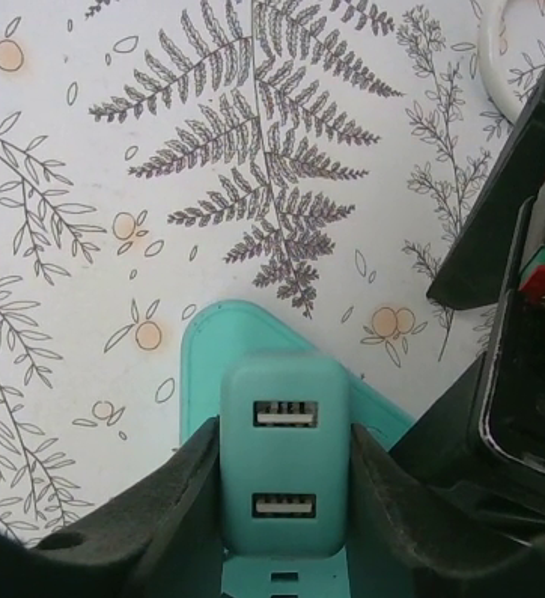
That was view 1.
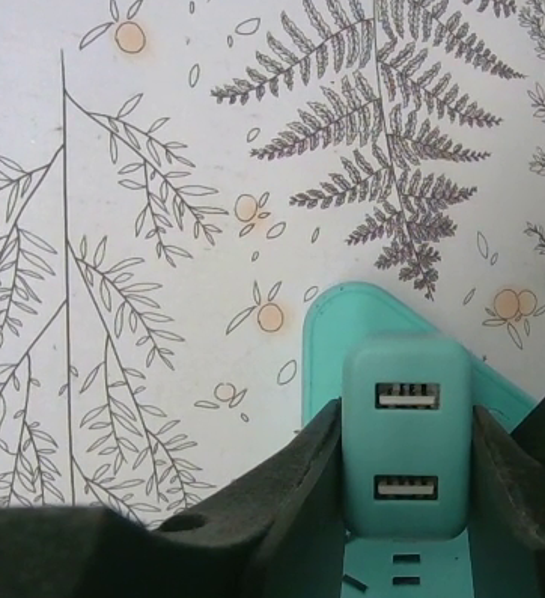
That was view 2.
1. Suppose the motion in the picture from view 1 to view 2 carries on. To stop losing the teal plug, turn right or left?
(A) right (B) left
A
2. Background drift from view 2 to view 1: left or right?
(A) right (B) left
B
